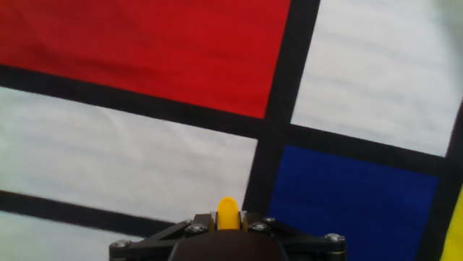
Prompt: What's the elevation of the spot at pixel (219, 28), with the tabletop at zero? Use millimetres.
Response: 0 millimeters.

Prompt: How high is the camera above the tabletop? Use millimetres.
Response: 307 millimeters.

